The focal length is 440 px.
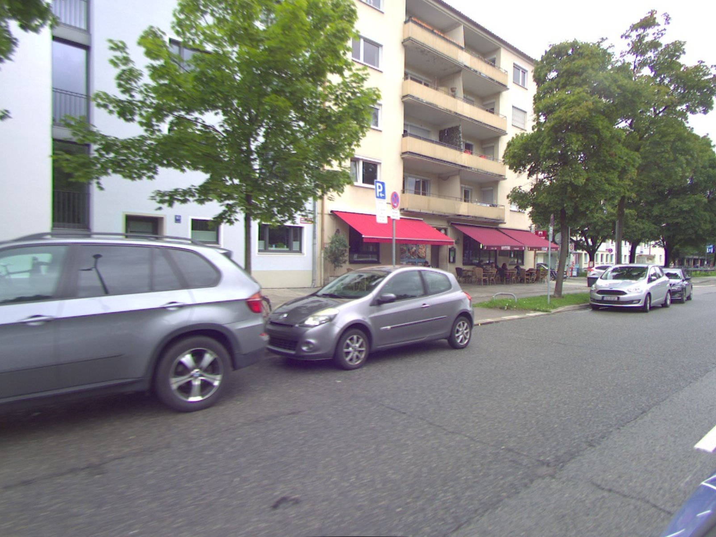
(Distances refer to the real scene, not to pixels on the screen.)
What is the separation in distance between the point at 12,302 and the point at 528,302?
47.9 ft

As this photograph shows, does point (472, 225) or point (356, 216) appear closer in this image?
point (356, 216)

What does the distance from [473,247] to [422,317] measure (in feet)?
77.5

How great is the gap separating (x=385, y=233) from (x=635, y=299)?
9222mm

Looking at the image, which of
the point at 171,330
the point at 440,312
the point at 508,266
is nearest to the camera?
the point at 171,330

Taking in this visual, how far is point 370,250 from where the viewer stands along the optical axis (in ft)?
69.1

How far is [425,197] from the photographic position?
74.8 feet

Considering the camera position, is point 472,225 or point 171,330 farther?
point 472,225

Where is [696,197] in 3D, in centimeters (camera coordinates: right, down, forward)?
(3125, -635, 4090)

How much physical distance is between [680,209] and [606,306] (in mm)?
33693

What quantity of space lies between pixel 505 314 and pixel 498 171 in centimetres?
1623

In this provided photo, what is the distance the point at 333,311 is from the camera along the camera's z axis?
6.33 m

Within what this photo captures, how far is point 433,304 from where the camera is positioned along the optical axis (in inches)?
296

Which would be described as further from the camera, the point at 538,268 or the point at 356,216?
the point at 538,268

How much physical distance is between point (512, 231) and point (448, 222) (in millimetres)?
5506

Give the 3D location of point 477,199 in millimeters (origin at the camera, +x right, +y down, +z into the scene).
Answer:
(7762, -4323, 28718)

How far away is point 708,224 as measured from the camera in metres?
41.4

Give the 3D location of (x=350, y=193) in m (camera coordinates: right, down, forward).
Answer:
(-0.33, -3.28, 20.10)

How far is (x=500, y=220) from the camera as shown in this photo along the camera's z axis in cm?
2738

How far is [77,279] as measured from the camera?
405 cm

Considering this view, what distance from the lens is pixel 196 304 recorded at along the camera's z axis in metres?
4.65

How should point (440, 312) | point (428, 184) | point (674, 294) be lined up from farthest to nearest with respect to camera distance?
point (428, 184), point (674, 294), point (440, 312)

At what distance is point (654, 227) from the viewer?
4235cm
